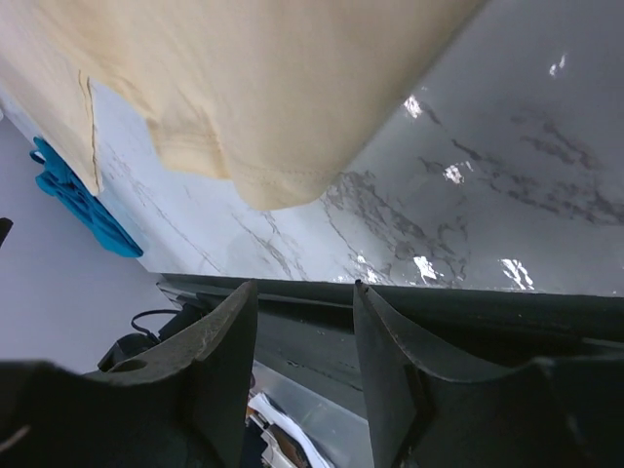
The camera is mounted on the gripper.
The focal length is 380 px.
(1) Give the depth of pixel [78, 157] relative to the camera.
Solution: About 0.440m.
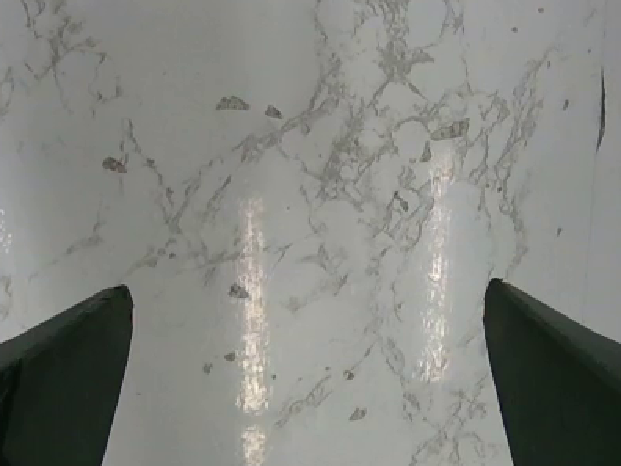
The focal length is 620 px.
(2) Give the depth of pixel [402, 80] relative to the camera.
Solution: About 0.326m.
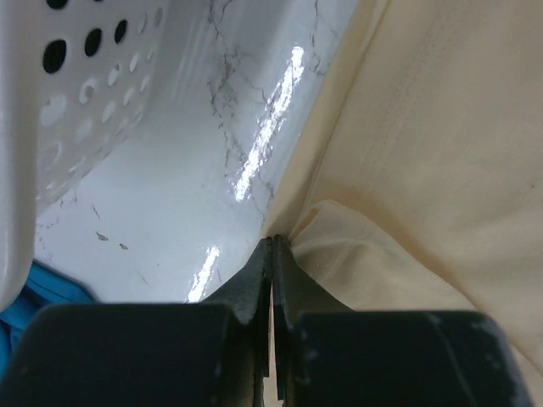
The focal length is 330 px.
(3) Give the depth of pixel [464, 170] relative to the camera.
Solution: About 0.117m.
